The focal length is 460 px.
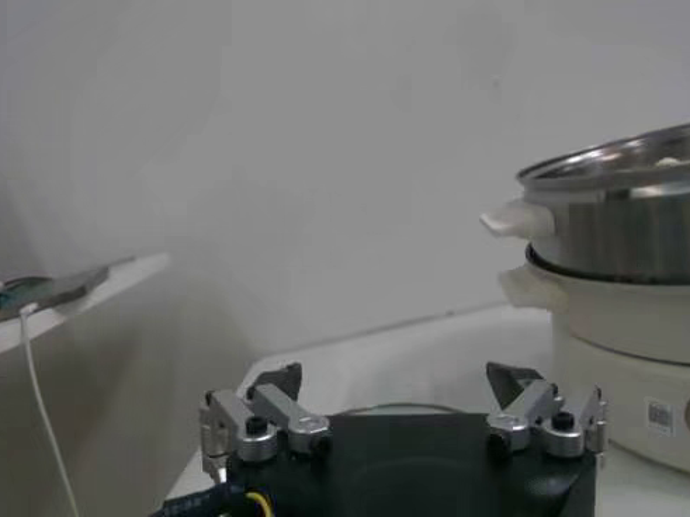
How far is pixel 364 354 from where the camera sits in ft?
2.160

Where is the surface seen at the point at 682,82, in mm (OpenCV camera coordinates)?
(473, -247, 617)

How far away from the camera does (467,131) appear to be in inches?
25.93

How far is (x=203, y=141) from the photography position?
2.277 feet

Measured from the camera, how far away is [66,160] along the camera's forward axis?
2.353ft

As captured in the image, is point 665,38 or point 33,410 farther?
point 33,410

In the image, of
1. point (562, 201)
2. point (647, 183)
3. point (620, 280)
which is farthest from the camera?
point (562, 201)

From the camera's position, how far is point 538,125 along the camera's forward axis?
0.648m

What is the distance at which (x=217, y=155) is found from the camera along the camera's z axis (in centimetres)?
69.7

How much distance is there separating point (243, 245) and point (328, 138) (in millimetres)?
208

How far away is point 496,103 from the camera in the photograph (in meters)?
0.647

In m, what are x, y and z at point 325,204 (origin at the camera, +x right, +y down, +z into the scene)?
(-0.029, -0.081, 0.700)

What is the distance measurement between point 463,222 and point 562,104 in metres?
0.217

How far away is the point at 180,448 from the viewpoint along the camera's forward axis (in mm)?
810

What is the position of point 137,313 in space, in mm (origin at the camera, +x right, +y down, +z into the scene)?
(-335, 90, 762)

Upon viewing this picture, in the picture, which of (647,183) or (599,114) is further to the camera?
(599,114)

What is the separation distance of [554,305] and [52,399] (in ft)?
2.726

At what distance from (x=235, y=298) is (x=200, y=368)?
13.9 cm

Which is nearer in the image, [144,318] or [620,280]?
[620,280]

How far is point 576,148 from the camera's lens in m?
0.650

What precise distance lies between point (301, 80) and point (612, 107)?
1.456 feet

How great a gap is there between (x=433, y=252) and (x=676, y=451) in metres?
0.446

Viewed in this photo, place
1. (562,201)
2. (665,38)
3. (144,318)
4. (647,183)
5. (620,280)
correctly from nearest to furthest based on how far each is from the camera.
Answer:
(647,183), (620,280), (562,201), (665,38), (144,318)
